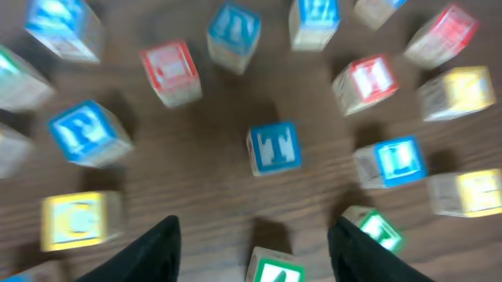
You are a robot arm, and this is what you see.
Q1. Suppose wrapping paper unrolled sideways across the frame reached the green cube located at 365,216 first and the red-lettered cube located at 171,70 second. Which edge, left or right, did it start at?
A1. right

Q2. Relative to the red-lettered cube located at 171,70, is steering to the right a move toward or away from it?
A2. away from

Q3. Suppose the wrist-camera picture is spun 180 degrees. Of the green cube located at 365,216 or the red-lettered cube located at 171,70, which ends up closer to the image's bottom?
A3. the red-lettered cube

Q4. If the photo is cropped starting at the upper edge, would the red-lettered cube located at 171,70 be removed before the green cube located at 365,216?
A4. yes

